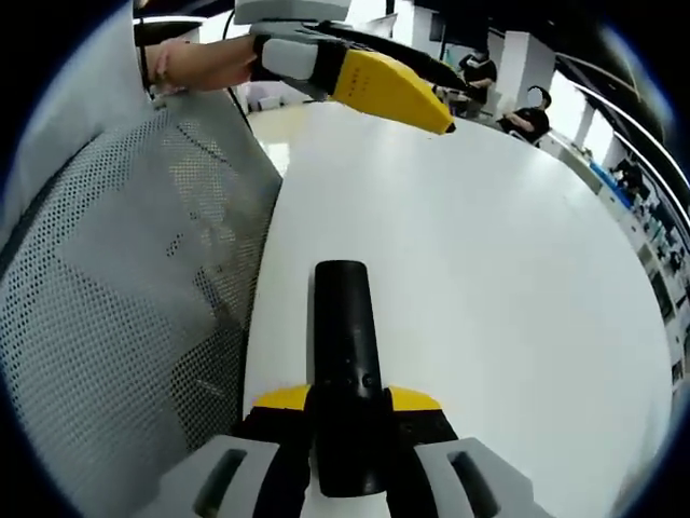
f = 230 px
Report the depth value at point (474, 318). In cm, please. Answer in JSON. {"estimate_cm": 14.9}
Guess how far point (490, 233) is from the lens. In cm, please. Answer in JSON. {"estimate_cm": 20.7}
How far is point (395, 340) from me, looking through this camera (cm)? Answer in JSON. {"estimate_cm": 14.0}
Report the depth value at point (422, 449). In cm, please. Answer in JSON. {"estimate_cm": 5.4}
